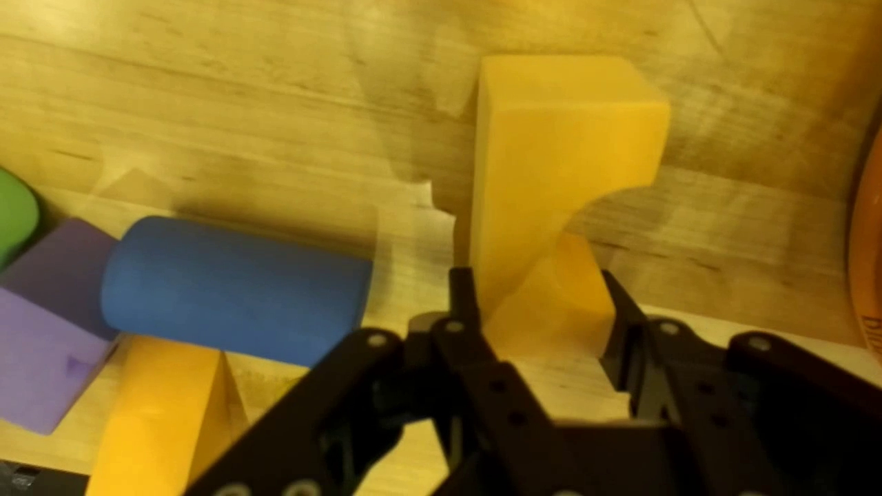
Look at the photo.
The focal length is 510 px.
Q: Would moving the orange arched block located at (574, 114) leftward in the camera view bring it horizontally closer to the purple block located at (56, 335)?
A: yes
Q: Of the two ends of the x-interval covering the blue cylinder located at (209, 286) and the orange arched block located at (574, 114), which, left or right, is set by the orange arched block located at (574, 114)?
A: right
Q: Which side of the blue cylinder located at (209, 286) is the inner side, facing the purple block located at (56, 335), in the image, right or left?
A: left
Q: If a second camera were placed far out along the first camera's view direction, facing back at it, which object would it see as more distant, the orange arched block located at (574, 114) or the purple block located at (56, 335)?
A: the orange arched block
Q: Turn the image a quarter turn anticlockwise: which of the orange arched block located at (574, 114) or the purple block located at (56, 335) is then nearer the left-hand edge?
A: the orange arched block
